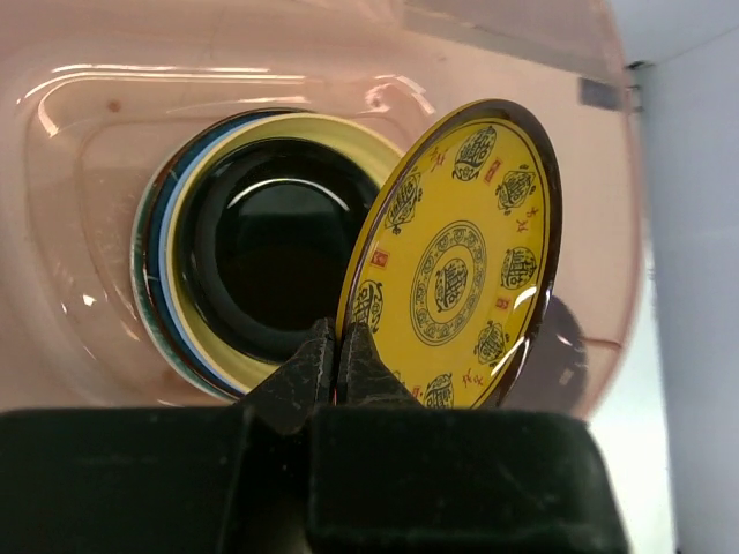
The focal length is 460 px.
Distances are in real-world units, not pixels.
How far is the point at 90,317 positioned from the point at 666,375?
69.7 cm

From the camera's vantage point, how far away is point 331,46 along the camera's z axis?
1.260ft

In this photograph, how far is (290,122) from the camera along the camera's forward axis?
11.91 inches

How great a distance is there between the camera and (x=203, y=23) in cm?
33.5

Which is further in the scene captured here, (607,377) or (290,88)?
(607,377)

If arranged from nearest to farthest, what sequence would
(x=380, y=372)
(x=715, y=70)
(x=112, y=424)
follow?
(x=112, y=424) → (x=380, y=372) → (x=715, y=70)

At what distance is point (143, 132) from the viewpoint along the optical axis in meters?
0.312

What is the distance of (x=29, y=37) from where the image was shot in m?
0.284

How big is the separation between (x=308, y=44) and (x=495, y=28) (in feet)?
0.729

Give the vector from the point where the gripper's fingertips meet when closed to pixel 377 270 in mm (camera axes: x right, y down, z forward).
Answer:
(11, -20, 7)

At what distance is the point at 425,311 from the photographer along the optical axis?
186 mm

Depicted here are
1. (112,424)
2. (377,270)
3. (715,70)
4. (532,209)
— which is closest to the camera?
(112,424)

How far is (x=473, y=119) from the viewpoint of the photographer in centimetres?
16.6

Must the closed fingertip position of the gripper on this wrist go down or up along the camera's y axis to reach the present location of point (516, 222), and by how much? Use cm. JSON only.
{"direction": "up", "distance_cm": 4.5}

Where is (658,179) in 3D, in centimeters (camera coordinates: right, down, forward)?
(41.4, -14.2, 62.3)

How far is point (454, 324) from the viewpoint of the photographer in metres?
0.205

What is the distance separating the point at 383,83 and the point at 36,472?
1.388 feet

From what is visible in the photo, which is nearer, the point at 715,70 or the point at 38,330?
the point at 38,330

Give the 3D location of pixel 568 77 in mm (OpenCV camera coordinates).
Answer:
(246, -241, 532)

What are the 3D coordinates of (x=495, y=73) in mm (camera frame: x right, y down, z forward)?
(142, -219, 474)

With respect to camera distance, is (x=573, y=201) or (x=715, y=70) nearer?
(x=573, y=201)

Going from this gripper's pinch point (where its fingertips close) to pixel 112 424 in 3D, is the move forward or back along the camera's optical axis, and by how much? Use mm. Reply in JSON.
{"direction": "back", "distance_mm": 115}

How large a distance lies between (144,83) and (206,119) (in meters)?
0.045

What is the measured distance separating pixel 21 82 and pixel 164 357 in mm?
194

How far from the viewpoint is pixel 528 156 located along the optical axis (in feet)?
0.654

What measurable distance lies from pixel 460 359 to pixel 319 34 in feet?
1.005

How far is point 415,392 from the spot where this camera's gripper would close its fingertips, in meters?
0.063
